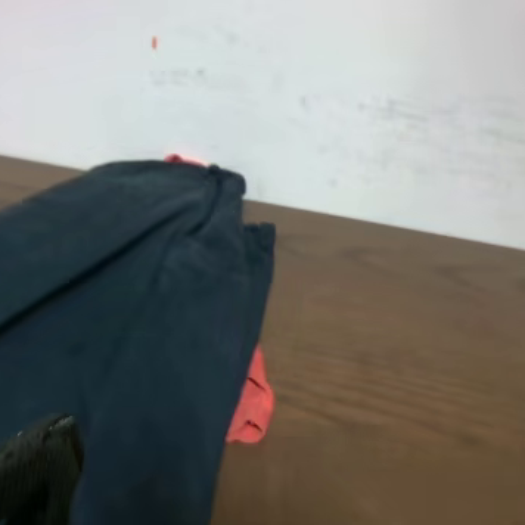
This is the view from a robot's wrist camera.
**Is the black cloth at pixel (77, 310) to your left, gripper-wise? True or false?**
true

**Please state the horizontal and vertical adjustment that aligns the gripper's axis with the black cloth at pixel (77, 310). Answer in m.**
0.154 m left, 0.094 m down.

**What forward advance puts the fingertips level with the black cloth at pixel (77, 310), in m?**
Approx. 0.201 m.

